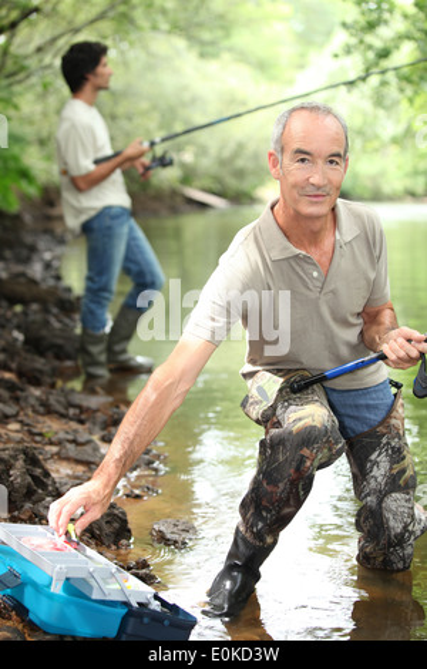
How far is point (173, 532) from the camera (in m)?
4.738
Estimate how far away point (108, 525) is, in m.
4.617
